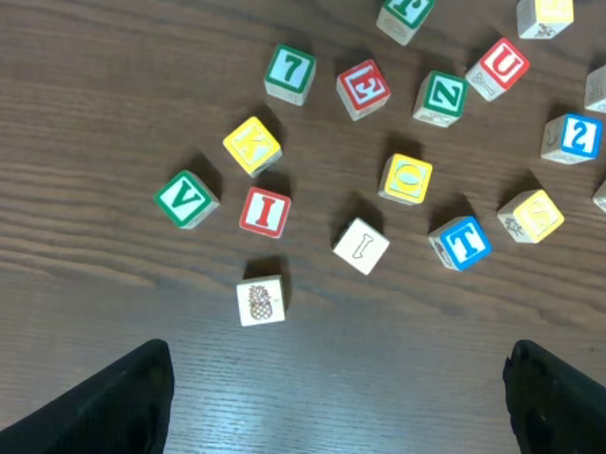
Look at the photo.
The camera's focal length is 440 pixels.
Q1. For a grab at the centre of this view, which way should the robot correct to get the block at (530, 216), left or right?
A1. right

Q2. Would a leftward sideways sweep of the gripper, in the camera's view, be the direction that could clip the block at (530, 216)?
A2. no

